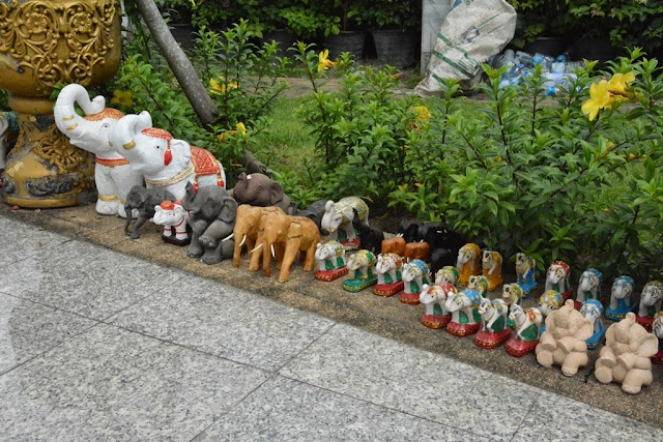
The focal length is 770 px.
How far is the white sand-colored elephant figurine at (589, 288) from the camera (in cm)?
376.8
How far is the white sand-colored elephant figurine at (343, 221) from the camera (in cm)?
444.1
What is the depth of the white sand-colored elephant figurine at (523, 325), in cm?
345.7
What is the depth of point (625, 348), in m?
3.22
